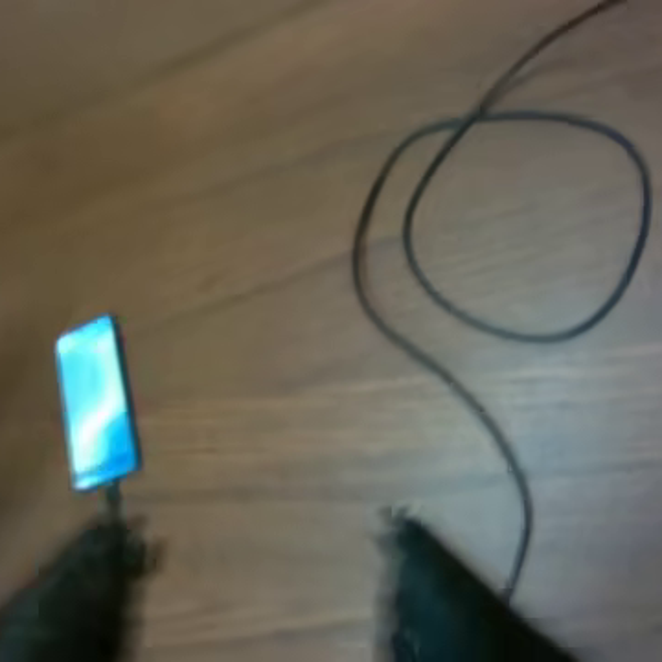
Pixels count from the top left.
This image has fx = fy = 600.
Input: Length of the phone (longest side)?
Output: ~159mm
